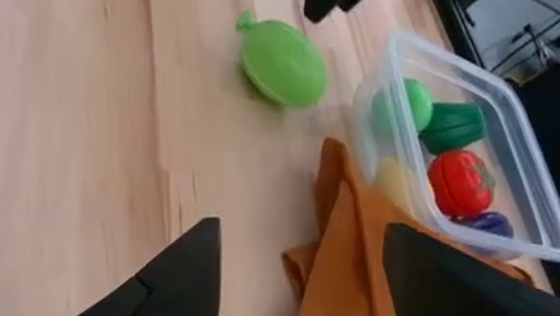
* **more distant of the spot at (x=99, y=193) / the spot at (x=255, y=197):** the spot at (x=255, y=197)
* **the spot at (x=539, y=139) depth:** 236.1 centimetres
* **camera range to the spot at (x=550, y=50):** 324.2 centimetres
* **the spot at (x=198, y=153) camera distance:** 28.9 centimetres
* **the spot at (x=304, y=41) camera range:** 33.3 centimetres
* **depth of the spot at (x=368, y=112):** 36.5 centimetres
